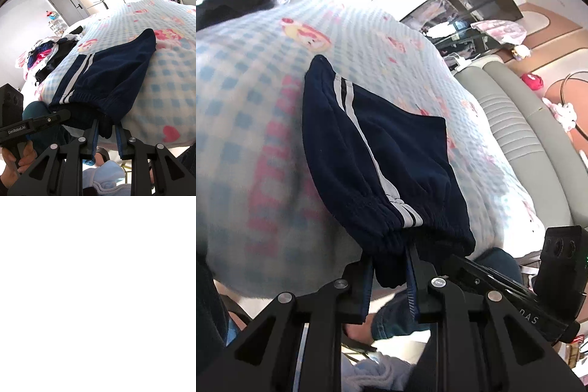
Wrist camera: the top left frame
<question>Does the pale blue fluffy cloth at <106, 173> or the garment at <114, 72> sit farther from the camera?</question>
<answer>The pale blue fluffy cloth</answer>
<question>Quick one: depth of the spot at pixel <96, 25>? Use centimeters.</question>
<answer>60.2 centimeters</answer>
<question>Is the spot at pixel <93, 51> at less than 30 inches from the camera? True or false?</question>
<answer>True</answer>
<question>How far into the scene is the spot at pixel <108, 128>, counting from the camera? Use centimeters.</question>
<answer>10.7 centimeters</answer>
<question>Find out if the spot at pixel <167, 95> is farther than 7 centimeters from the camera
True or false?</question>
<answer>True</answer>
